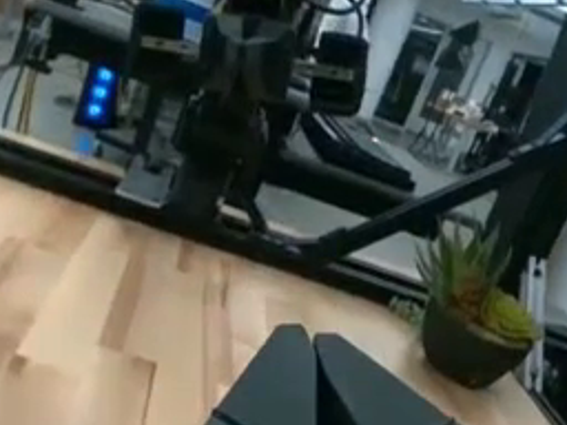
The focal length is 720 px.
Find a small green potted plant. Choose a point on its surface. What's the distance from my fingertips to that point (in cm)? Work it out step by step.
Where the fingertips would meet: at (321, 360), depth ≈ 11.0 cm
Small green potted plant: at (477, 322), depth ≈ 83.9 cm
Forward = object depth − fingertip depth = 83.9 − 11.0 = 72.9 cm
Right of the fingertips ≈ 25.0 cm
Down from the fingertips ≈ 8.2 cm
Straight-line distance = √(forward² + right² + down²) = √(72.9² + 25.0² + 8.2²) = 77.5 cm
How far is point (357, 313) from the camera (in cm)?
96.0
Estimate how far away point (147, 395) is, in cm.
56.3
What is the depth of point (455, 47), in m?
4.886
